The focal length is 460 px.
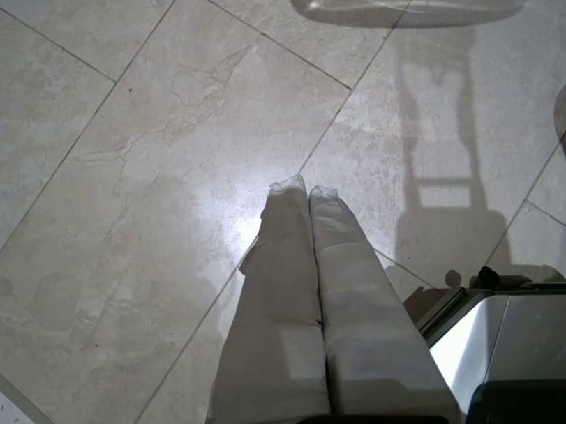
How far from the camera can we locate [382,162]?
2.448 feet

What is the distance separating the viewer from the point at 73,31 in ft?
2.424

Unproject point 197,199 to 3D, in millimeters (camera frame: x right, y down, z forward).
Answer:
(-141, -23, 725)

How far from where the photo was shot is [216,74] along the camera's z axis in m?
0.746

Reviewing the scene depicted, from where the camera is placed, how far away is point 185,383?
69.7 cm

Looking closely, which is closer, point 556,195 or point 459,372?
point 459,372

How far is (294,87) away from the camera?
0.751 metres

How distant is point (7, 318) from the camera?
0.694 metres

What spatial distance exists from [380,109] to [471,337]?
1.353 feet

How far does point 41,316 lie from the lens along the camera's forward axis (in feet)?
2.284

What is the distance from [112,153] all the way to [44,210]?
0.470 feet

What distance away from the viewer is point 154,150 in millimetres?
729

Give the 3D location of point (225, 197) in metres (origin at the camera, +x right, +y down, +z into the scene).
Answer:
(-0.096, -0.026, 0.728)

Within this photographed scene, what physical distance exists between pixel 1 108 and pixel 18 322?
349 mm

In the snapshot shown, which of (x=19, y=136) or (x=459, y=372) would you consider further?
(x=19, y=136)

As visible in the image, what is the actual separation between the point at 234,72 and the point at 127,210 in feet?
0.942

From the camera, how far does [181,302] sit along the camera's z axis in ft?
2.324

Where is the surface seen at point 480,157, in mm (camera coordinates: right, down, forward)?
(321, -90, 755)

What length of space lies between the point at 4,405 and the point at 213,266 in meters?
0.377

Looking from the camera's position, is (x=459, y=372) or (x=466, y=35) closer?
(x=459, y=372)

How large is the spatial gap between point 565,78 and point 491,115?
0.143 m
